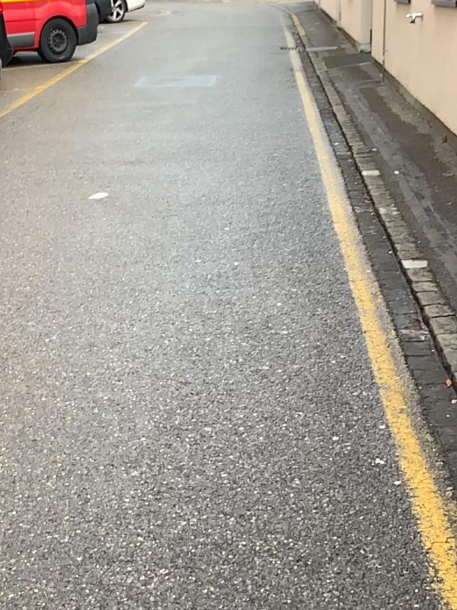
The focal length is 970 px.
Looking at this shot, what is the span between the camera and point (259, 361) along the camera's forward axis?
3.90 m

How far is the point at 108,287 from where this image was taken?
4651mm

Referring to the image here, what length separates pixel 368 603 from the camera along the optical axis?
2.42 metres

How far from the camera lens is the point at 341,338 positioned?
416 cm

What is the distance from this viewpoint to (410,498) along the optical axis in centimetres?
290

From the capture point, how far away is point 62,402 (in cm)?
353

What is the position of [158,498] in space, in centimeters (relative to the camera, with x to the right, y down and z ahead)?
(-21, 58, 290)

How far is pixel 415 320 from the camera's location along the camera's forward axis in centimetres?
435

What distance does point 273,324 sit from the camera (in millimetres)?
4275

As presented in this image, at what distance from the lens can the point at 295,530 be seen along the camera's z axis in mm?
2739
